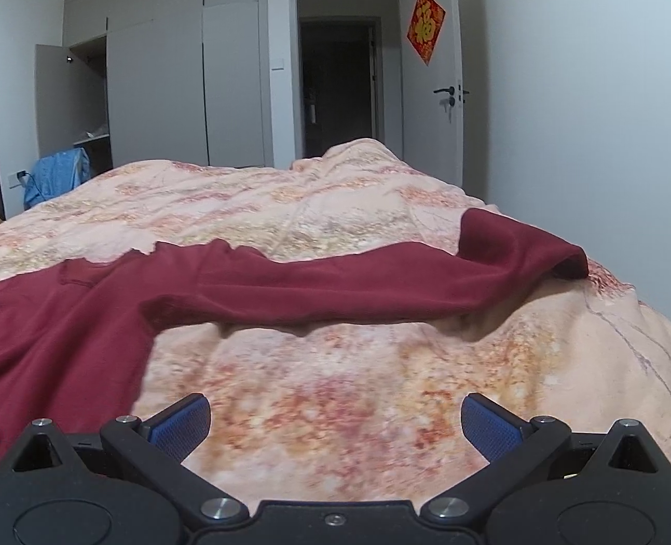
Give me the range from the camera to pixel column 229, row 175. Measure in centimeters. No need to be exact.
approx. 142 centimeters
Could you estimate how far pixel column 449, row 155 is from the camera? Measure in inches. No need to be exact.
approx. 87 inches
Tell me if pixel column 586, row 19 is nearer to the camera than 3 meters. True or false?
true
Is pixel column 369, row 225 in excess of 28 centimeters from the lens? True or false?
true
